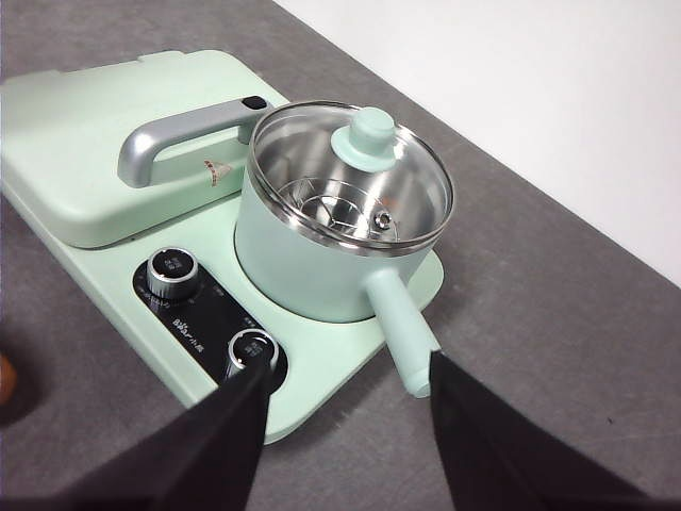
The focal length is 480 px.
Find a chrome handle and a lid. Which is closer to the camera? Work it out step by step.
Chrome handle: pixel (166, 132), depth: about 34.5 cm
Lid: pixel (394, 199), depth: about 39.4 cm
Comparison: 34.5 < 39.4
Closer to the camera: chrome handle
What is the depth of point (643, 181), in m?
0.621
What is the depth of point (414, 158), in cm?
38.6
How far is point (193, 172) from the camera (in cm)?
38.0
